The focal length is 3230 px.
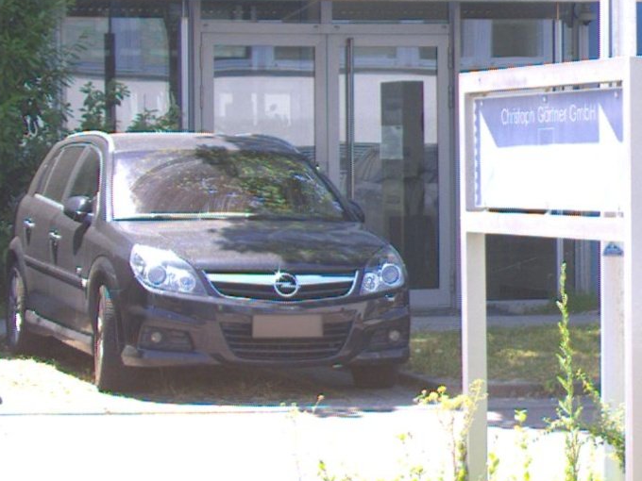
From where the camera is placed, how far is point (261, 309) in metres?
17.9

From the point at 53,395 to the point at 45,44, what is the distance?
6588mm

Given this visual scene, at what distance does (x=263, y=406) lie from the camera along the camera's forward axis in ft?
58.2

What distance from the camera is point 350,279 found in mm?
17961

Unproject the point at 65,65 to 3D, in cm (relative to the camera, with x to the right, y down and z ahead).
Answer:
(-193, -132, 2463)

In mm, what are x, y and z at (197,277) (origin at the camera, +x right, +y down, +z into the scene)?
(-679, 202, 18016)

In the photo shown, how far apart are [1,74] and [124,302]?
5.57m

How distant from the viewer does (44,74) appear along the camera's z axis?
962 inches

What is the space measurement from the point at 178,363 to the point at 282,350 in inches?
22.9

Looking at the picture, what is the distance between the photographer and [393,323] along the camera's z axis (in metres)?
18.0

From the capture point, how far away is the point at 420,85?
33.9m

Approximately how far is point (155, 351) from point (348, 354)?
3.54ft

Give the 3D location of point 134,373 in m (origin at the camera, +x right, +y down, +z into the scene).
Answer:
(-1.06, 0.75, 18.51)

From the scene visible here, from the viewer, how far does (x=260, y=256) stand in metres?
18.2

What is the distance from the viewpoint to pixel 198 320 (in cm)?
1797

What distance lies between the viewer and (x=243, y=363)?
18.0 m
